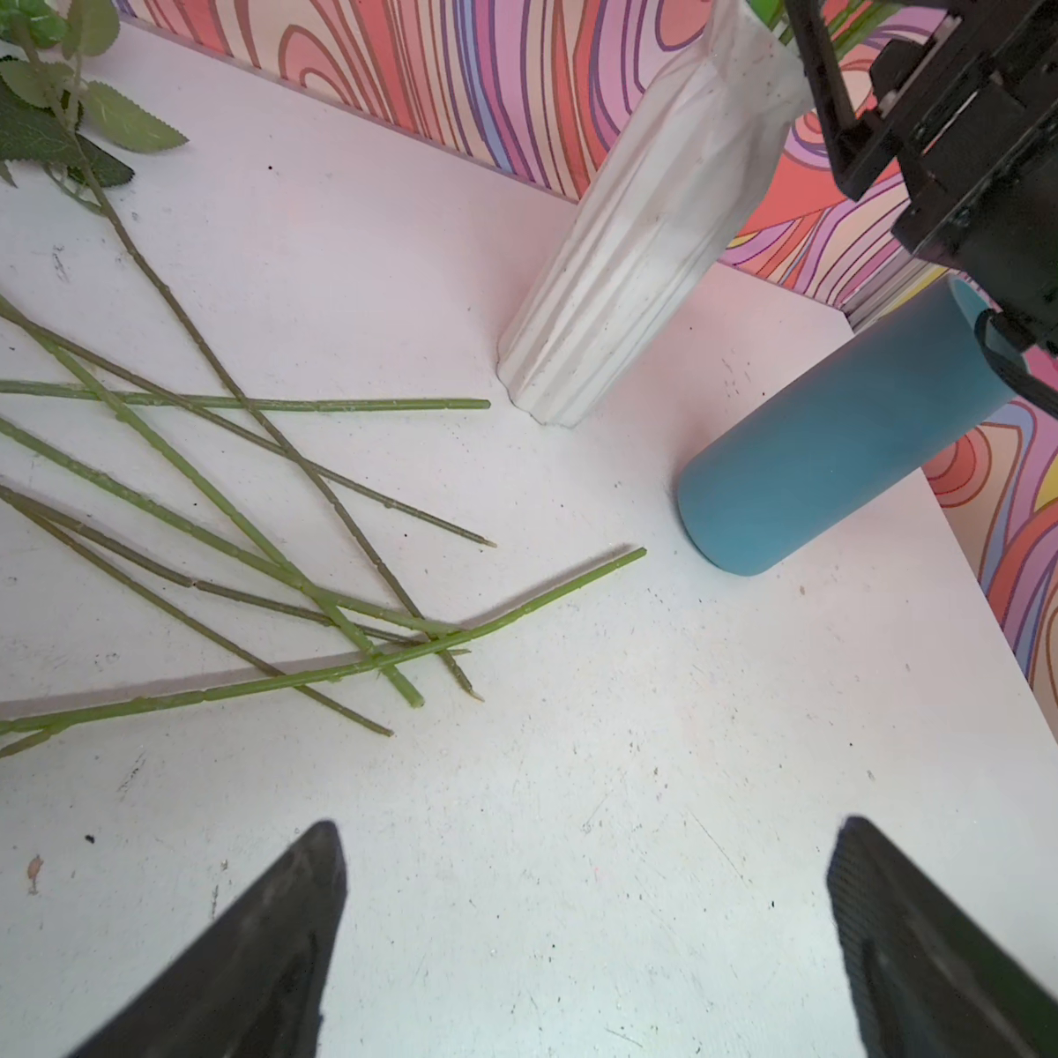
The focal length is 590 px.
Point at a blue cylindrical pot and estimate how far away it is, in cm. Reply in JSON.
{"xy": [892, 398], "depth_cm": 33.0}
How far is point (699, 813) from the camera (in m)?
0.34
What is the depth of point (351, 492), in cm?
31.9
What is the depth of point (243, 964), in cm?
6.8
